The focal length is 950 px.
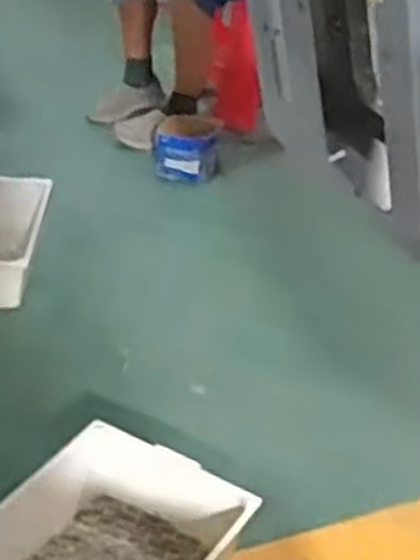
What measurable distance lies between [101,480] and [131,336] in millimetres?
359

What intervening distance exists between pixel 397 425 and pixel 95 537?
0.57 metres

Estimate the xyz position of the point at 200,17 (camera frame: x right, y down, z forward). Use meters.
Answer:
(-0.025, -0.699, 2.473)

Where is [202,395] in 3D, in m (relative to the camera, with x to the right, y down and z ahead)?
(-0.013, 0.195, 1.631)

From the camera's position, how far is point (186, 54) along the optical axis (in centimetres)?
253.1

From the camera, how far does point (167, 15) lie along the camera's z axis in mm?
2465

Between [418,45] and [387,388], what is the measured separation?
99.4 cm

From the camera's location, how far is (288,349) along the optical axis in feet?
5.42

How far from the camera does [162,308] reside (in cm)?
172.9

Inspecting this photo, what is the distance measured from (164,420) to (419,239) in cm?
85.5

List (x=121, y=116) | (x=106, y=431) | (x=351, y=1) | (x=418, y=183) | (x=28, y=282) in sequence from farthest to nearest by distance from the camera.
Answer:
(x=121, y=116)
(x=28, y=282)
(x=106, y=431)
(x=351, y=1)
(x=418, y=183)

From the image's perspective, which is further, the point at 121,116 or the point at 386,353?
the point at 121,116

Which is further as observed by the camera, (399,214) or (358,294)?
(358,294)

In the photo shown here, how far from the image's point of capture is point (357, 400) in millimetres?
1638

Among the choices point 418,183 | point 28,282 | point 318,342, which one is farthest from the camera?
point 28,282

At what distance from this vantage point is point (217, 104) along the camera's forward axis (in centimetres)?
260.7

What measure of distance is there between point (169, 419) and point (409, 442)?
0.42 meters

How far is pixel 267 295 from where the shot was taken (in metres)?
1.73

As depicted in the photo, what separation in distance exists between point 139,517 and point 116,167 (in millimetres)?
1156

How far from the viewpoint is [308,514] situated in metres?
1.57

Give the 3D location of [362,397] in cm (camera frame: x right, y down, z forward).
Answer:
(26.1, 20.0, 163.9)

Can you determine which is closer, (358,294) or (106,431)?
(106,431)

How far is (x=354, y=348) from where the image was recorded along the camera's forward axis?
1650 mm
